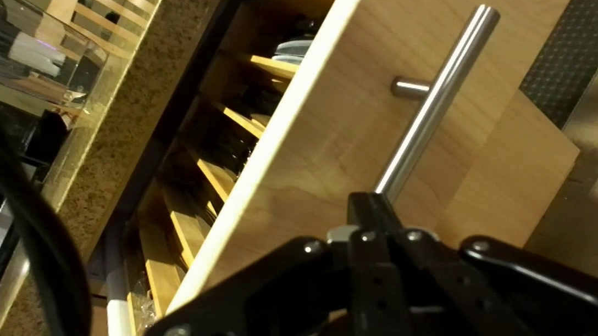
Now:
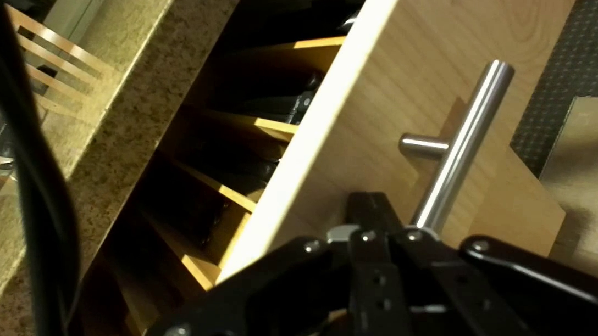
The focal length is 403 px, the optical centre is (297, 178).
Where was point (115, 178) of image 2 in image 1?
[144, 100]
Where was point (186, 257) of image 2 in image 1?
[198, 160]
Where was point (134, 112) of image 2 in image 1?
[155, 52]
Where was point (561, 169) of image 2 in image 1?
[592, 109]
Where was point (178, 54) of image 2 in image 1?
[186, 6]
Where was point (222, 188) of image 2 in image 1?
[225, 110]
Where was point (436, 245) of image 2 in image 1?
on the gripper
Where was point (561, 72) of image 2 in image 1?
out of view
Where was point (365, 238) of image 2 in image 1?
on the gripper
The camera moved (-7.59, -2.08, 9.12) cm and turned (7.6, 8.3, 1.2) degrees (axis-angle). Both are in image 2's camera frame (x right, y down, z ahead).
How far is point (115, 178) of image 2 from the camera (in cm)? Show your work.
In image 1: (144, 100)
Lens distortion: small
Without the rotation = (144, 100) rotated by (-7.6, -8.3, -1.2) degrees = (75, 155)
Parallax in x = 75 - 115 = -40 px
Pixels from centre = 75 - 297 = -222 px
Depth = (focal length · move right - pixels from centre · move ahead) / parallax = (403 · (-7.59) - (-222) · 9.12) / (-40) = (-3058.77 - (-2024.64)) / (-40) = -1034.13 / (-40) = 25.9 cm
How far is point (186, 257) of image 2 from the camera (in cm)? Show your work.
In image 1: (198, 160)
Lens distortion: small
Without the rotation = (198, 160) rotated by (-7.6, -8.3, -1.2) degrees = (133, 217)
Parallax in x = 133 - 186 = -53 px
Pixels from centre = 133 - 297 = -164 px
Depth = (focal length · move right - pixels from centre · move ahead) / parallax = (403 · (-7.59) - (-164) · 9.12) / (-53) = (-3058.77 - (-1495.68)) / (-53) = -1563.09 / (-53) = 29.5 cm
